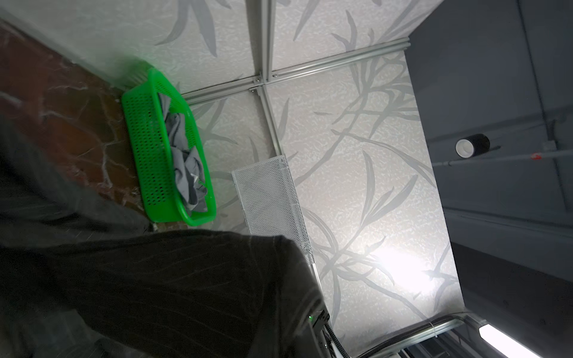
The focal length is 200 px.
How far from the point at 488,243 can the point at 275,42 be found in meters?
2.89

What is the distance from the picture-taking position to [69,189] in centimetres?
26.5

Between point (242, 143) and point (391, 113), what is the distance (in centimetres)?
59.0

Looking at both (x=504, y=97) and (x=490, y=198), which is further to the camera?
(x=490, y=198)

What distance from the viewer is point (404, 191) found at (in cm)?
79.8

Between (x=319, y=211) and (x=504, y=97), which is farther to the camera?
(x=504, y=97)

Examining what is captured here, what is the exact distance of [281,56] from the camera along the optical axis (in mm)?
643

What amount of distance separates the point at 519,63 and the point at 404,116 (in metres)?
2.29

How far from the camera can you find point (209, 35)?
1.570 ft

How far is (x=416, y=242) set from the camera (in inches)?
31.69

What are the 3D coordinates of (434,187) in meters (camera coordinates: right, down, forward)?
(0.601, 0.035, 0.806)

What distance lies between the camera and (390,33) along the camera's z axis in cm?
70.1

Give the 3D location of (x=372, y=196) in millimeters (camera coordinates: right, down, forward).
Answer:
(339, 65, 787)

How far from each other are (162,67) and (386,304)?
1073 millimetres

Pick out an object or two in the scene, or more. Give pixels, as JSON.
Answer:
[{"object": "dark cloth", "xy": [173, 288]}, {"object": "light grey shirt", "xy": [185, 167]}]

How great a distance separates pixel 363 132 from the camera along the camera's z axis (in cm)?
78.1

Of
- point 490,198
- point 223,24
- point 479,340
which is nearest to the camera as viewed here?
point 223,24

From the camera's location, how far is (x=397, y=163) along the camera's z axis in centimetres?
79.5
